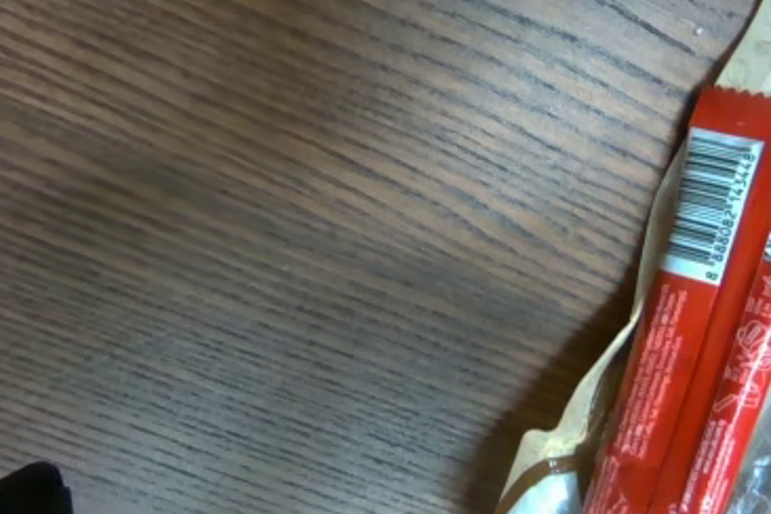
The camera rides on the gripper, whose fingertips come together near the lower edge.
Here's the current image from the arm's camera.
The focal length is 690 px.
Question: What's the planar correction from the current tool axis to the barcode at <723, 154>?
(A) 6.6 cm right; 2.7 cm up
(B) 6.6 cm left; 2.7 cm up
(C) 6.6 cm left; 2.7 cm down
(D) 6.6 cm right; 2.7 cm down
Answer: (A) 6.6 cm right; 2.7 cm up

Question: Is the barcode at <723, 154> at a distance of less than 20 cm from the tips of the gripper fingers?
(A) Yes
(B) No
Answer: (A) Yes

